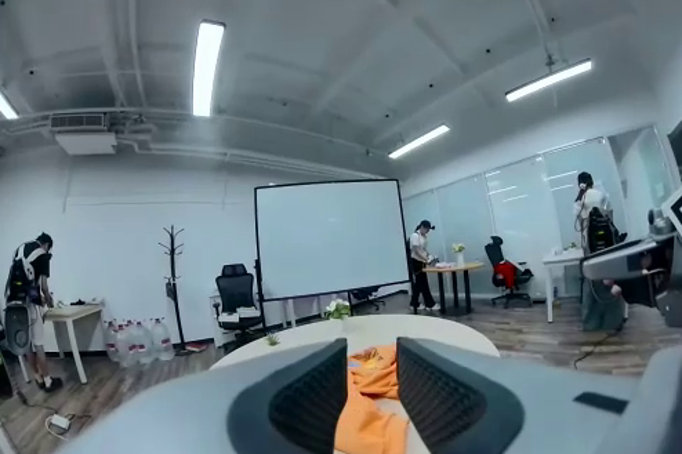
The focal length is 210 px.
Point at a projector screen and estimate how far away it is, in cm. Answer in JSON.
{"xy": [329, 239], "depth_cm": 160.9}
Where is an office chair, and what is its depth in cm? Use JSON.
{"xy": [239, 297], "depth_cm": 255.3}
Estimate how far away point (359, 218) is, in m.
1.68
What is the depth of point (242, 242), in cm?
301.5
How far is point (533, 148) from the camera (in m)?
2.86
